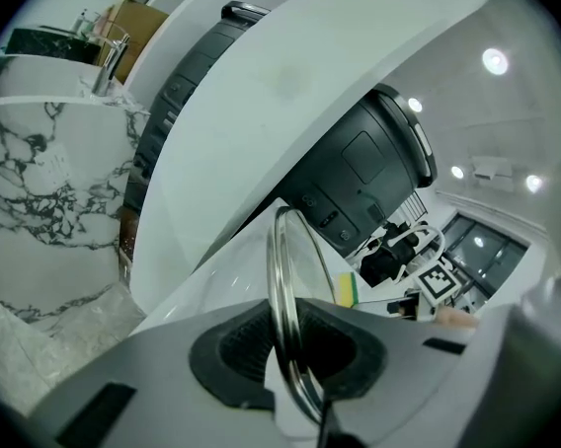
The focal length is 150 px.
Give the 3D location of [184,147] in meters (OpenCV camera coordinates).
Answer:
(-0.182, -0.144, 0.232)

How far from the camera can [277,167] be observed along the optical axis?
0.24 meters

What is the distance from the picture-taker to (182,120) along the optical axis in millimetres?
214

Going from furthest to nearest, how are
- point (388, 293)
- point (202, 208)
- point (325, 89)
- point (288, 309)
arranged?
point (388, 293), point (202, 208), point (325, 89), point (288, 309)

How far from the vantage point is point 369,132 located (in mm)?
412

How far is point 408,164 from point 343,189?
0.30 metres

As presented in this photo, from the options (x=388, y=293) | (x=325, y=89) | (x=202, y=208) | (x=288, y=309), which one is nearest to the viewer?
(x=288, y=309)

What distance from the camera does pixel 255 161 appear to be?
0.720ft

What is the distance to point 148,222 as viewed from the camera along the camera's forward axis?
0.31 metres

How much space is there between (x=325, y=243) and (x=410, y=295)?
281mm

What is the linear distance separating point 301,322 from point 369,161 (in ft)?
1.82

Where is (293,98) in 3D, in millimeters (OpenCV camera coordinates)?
(19, -184, 177)

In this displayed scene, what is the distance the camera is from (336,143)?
44.6cm

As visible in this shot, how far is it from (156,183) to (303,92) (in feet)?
1.12

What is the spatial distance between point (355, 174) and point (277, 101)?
0.40 metres

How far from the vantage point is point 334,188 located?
0.51 meters

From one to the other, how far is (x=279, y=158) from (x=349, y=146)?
1.206 feet

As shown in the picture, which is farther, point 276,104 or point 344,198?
point 344,198

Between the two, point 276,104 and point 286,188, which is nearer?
point 276,104

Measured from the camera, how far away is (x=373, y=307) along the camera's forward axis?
0.658 feet

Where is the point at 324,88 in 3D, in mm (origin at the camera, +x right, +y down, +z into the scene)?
(64, -196, 163)

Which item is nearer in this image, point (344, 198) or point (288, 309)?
point (288, 309)

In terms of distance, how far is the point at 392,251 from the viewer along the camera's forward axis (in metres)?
1.02
